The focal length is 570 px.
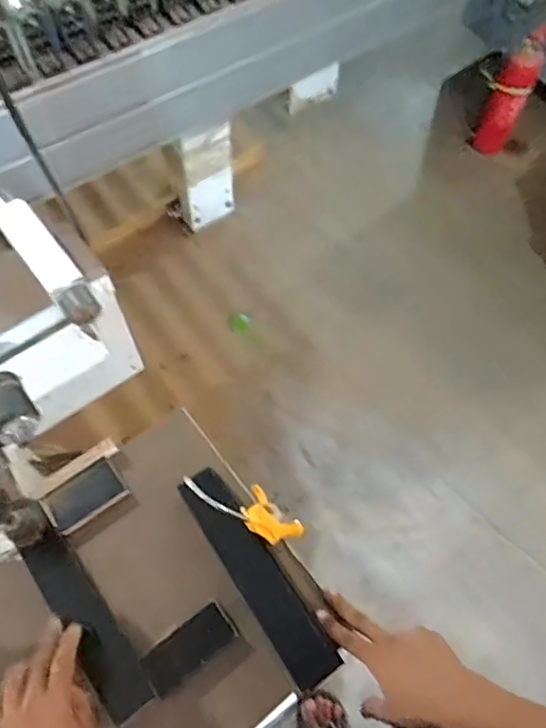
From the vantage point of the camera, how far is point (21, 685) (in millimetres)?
601

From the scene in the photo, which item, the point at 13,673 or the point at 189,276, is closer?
the point at 13,673

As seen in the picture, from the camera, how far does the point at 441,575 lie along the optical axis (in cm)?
164.7

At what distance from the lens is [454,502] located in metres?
1.664

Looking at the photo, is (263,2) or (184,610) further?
(263,2)

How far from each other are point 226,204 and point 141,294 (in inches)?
16.82

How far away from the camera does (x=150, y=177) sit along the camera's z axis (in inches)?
76.18

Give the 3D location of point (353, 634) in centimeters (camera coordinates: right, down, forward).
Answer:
(9.6, 32.2, 67.3)

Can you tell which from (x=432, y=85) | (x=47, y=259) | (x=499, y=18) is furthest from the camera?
(x=432, y=85)

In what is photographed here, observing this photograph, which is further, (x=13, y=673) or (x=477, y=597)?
(x=477, y=597)

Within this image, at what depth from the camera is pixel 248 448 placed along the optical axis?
1.680m

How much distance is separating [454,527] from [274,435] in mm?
602

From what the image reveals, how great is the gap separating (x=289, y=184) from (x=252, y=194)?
0.560 ft

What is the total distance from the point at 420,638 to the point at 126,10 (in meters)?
1.278

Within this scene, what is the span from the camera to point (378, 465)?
1.685 metres

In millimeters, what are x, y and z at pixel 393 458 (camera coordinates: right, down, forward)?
(359, 282, 1677)

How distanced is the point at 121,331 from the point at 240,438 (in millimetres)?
639

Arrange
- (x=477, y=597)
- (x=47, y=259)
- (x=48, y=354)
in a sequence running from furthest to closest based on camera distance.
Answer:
(x=477, y=597)
(x=48, y=354)
(x=47, y=259)

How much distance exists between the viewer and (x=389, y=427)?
1695 millimetres

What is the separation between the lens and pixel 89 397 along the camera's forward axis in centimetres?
120.0

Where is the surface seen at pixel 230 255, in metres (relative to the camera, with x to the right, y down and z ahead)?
(-0.158, -0.402, 2.112)

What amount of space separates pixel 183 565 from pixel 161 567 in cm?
2.8

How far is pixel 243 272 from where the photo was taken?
85.51 inches
